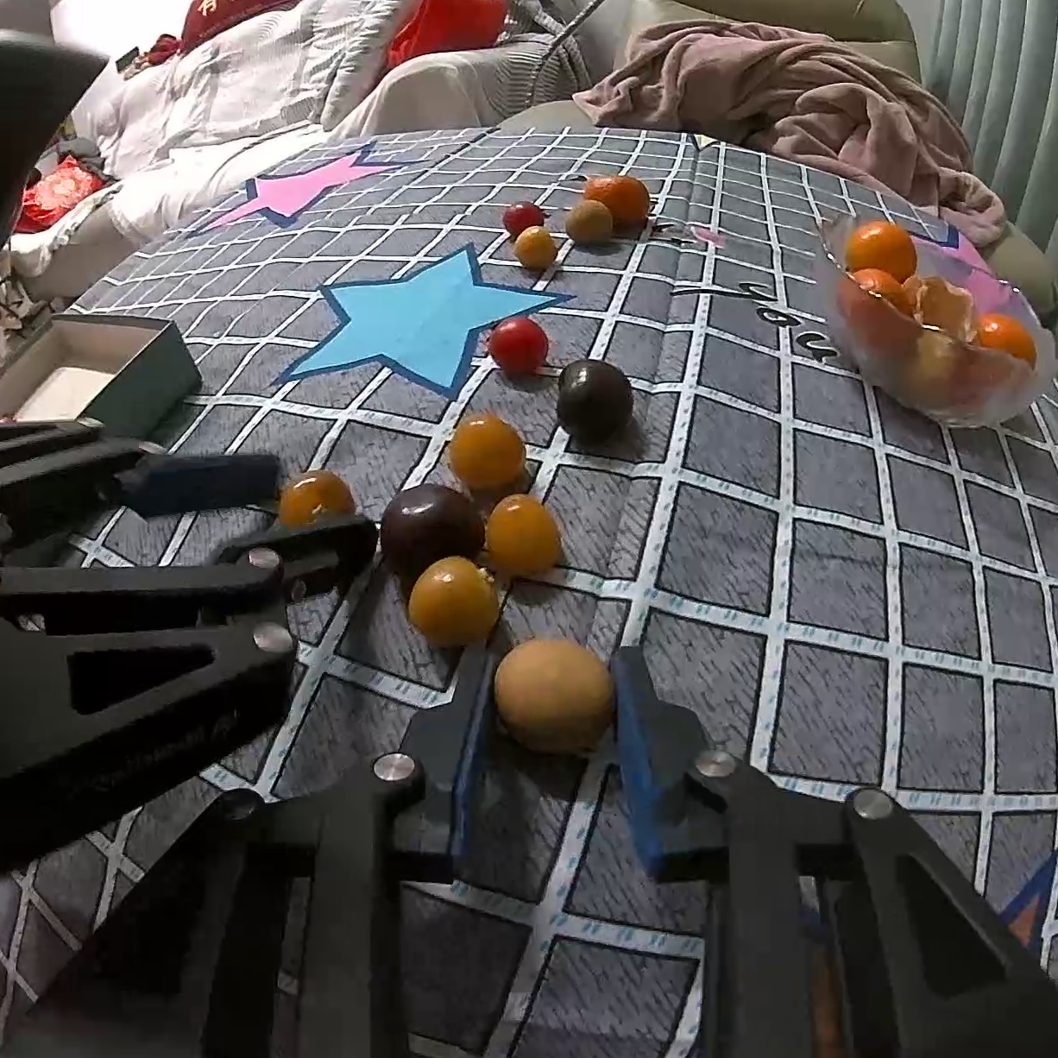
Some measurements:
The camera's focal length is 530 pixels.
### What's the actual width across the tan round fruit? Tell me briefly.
The tan round fruit measures 2.5 centimeters across.

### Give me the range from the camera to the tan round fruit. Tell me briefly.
The camera sees the tan round fruit at a depth of 10.5 centimeters.

